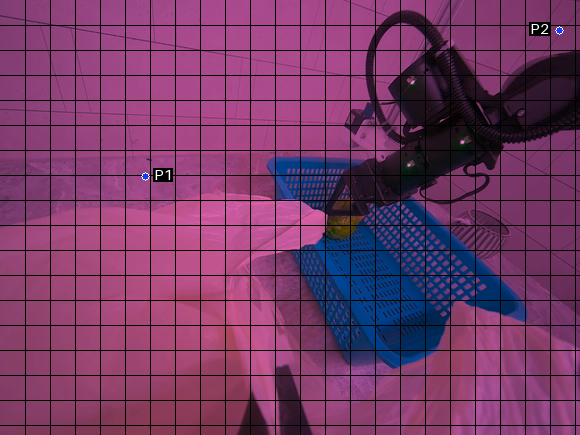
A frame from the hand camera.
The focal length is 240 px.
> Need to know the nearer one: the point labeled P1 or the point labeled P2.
The point labeled P1.
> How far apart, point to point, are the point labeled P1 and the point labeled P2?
93 cm.
